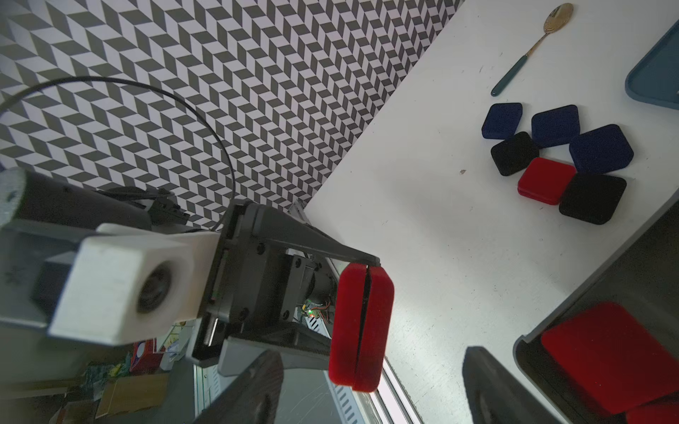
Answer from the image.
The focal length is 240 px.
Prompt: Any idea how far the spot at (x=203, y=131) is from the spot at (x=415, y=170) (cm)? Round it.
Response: approx 46 centimeters

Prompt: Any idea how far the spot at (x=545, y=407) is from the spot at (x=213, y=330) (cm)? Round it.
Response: approx 16 centimeters

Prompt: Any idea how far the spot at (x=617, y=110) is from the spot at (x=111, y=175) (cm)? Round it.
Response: approx 88 centimeters

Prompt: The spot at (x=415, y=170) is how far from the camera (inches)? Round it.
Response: Approximately 20 inches.

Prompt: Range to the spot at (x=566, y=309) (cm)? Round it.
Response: Around 17 centimeters.

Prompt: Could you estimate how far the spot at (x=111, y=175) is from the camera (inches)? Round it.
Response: I'd estimate 19 inches.

